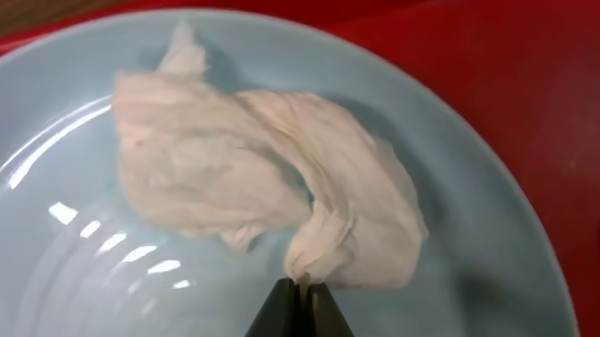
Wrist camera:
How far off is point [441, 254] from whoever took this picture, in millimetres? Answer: 99 mm
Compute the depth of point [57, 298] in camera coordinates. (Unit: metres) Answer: 0.103 m
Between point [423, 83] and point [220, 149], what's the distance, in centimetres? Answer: 6.0 cm
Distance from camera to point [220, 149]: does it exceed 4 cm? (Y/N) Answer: Y
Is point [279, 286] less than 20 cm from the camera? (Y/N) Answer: Y
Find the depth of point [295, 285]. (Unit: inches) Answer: 3.6 in
